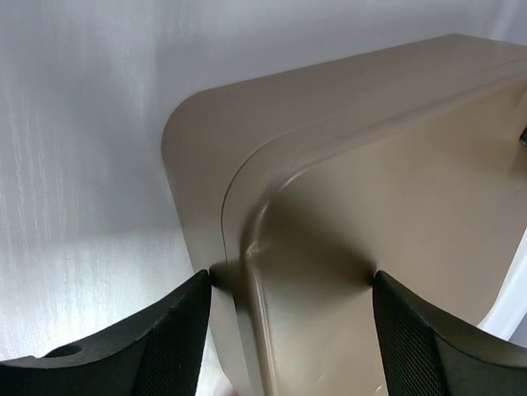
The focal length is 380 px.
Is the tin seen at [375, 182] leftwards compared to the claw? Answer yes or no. No
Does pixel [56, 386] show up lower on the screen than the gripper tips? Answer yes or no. Yes
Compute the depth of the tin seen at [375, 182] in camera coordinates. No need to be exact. About 113 mm
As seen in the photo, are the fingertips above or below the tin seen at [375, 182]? Below
